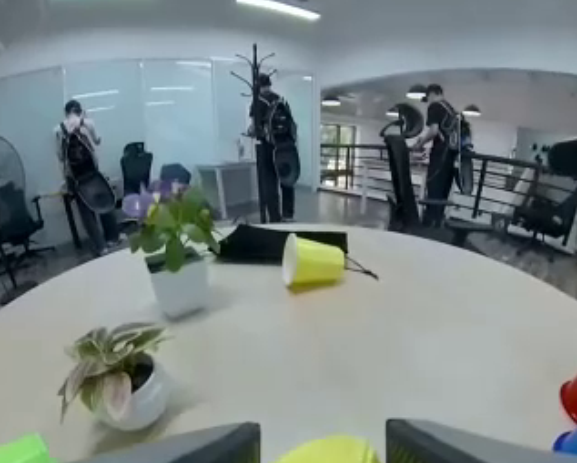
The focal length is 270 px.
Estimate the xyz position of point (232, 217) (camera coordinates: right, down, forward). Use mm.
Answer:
(-792, -200, 3925)

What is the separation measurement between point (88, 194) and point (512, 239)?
16.225 ft

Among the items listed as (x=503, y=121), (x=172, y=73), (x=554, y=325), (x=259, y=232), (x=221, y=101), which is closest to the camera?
(x=554, y=325)

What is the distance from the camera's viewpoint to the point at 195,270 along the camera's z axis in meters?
0.317

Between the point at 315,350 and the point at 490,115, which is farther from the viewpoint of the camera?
the point at 490,115

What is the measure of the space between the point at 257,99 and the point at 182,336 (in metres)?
2.193

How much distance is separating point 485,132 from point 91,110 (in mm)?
5545

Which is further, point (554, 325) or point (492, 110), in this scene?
point (492, 110)

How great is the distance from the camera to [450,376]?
8.01 inches

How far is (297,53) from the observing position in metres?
4.772

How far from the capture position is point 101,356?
0.542 feet

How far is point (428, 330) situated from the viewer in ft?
0.895

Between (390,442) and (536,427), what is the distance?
179 millimetres

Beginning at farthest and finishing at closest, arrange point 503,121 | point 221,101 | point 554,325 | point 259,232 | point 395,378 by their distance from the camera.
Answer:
point 221,101 > point 503,121 > point 259,232 > point 554,325 > point 395,378

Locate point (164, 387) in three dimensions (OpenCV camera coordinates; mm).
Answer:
(-99, 115, 183)

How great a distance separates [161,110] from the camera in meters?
3.868

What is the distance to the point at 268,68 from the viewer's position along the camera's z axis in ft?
15.040

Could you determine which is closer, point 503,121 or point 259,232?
point 259,232

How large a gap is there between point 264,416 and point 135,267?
41.4cm

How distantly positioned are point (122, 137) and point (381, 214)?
3.819m

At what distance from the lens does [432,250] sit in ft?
1.703

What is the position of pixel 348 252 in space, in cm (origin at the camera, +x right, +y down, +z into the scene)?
(11.3, 3.8, 51.3)

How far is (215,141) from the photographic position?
435.1 cm
